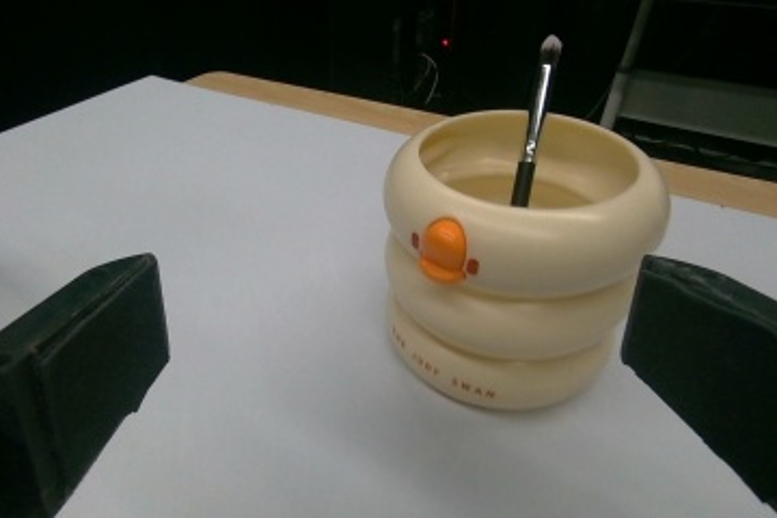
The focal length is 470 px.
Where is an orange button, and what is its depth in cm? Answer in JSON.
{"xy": [443, 242], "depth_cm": 14.8}
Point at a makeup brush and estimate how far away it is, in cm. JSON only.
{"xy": [551, 48], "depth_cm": 16.4}
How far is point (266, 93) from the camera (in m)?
0.57
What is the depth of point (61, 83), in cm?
108.1
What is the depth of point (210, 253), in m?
0.30
